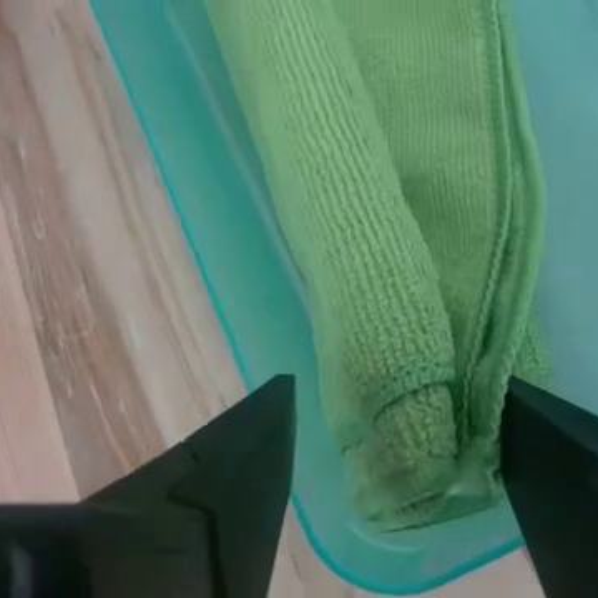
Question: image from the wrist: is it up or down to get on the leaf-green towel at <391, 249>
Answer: up

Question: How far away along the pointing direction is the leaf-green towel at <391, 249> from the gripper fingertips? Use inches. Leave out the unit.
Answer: 0.5

